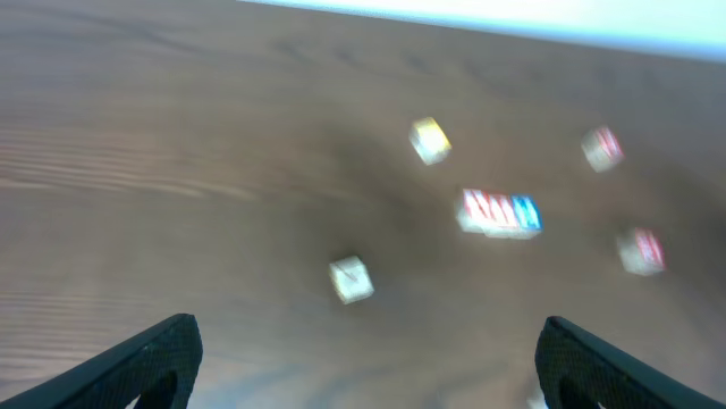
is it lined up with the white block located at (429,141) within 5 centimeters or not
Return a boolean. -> false
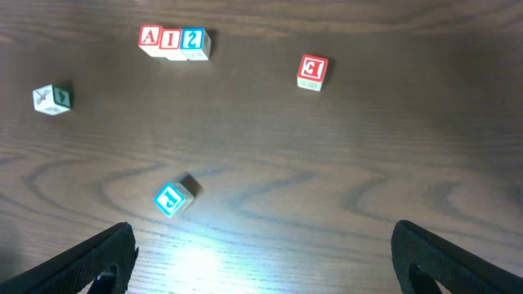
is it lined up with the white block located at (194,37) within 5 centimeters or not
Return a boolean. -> false
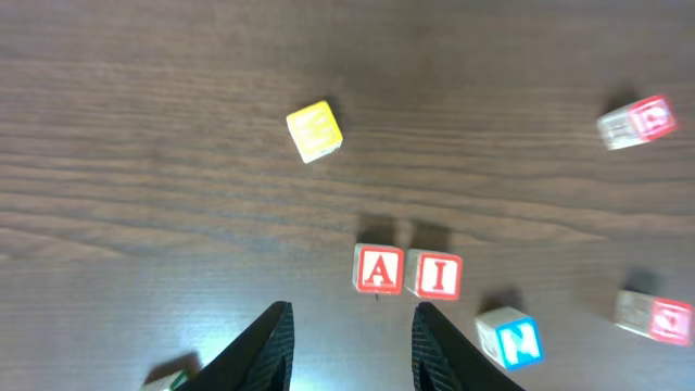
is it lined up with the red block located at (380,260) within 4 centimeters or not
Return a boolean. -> false
